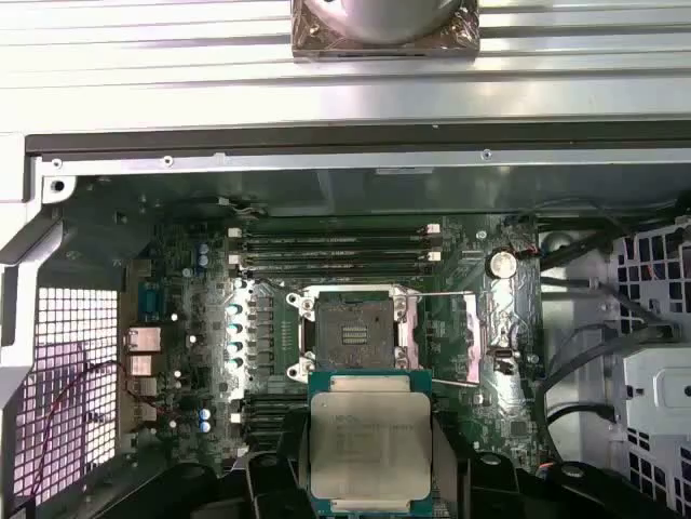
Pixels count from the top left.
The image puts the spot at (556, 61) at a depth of thirty-six centimetres.
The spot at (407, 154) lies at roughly eighteen centimetres from the camera.
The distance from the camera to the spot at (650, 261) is twenty-nine centimetres.
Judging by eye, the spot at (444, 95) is thirty-six centimetres from the camera.
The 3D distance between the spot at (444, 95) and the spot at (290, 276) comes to twenty centimetres.
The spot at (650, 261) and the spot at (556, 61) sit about nineteen centimetres from each other.
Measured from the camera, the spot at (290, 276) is thirty-three centimetres away.
